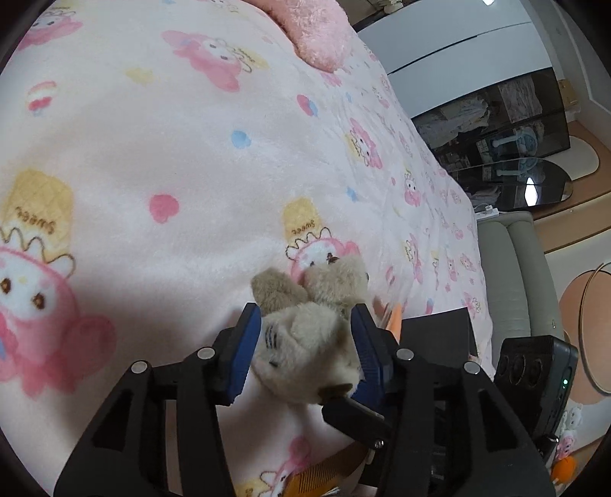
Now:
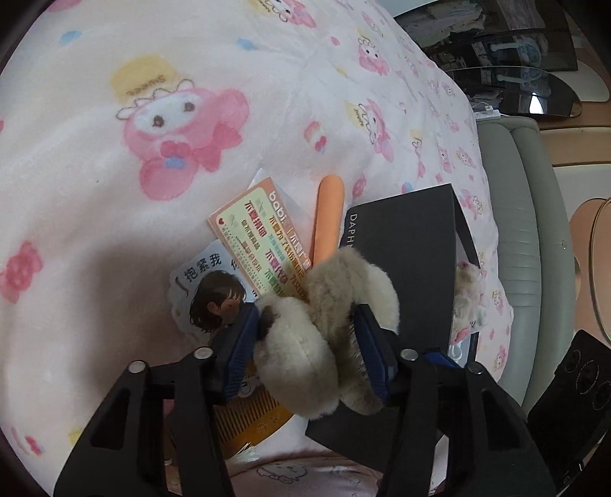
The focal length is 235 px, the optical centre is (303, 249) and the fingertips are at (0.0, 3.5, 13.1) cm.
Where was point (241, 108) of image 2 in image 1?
[357, 259]
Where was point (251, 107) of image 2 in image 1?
[362, 257]
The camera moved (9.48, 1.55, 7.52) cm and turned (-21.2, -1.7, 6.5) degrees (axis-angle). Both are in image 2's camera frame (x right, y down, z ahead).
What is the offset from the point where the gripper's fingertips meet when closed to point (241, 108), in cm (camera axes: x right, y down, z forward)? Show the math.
Match in image 1: (357, 259)
Lens distortion: too large to triangulate
Depth ≈ 13.0 cm
Right of the camera ≈ -4.1 cm
Down from the camera ≈ -9.2 cm
From the fingertips = (right, down, depth) - fingertips = (-4.1, -9.2, 13.0) - (0.0, 3.5, 13.1) = (-4.1, -12.7, -0.1) cm
If I closed now, would that point be between the fingertips? no
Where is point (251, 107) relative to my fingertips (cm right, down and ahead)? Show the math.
Match in image 1: (362, 257)
Lens distortion: too large to triangulate
Depth ≈ 13.5 cm
Right of the camera ≈ -3.5 cm
Down from the camera ≈ -9.6 cm
From the fingertips = (right, down, depth) - fingertips = (-3.5, -9.6, 13.5) - (0.0, 3.5, 13.1) = (-3.5, -13.1, 0.4) cm
If I closed now, would that point be between the fingertips? no
